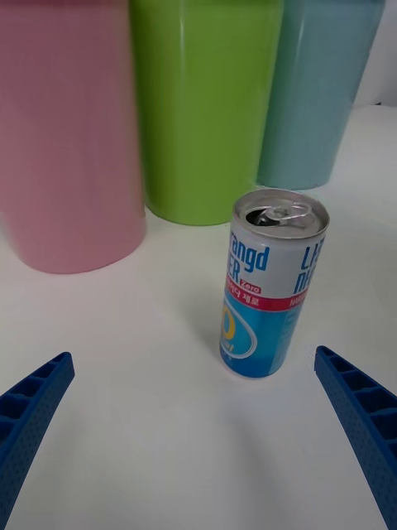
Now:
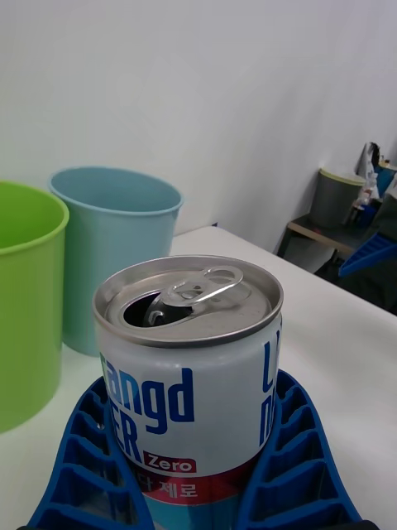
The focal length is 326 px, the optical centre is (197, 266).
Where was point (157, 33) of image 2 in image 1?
out of view
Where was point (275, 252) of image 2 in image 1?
out of view
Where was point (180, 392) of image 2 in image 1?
moved
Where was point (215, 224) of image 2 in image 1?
[379, 103]
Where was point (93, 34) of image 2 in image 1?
out of view
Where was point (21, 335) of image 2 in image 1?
[246, 114]
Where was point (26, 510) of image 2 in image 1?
hidden
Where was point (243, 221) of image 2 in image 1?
out of view
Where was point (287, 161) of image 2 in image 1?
out of view
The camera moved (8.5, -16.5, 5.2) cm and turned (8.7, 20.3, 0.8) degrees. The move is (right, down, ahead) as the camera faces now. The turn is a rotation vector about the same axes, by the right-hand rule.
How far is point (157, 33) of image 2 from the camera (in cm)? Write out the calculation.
Match in image 1: out of view, so can't triangulate
Depth by eye ≈ 53.0 cm
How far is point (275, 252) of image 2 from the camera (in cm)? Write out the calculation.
Match in image 1: out of view, so can't triangulate
Depth by eye ≈ 153.1 cm
